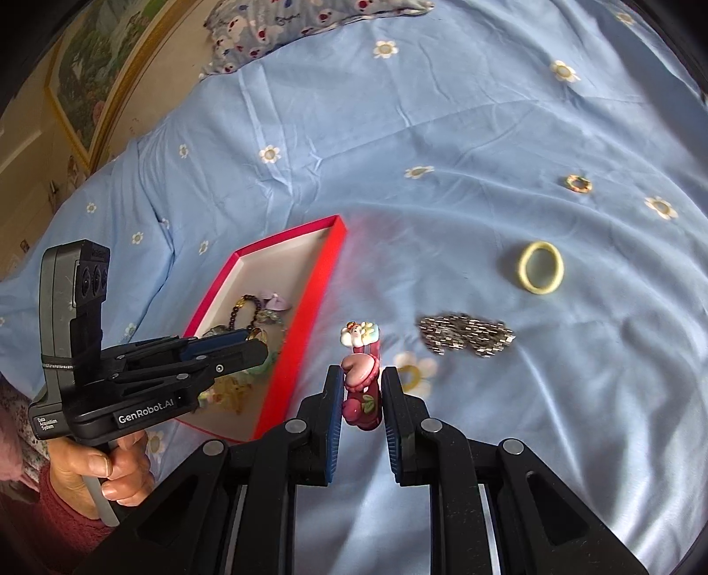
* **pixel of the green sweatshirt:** Not in this picture
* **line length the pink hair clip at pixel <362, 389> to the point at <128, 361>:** 17.1cm
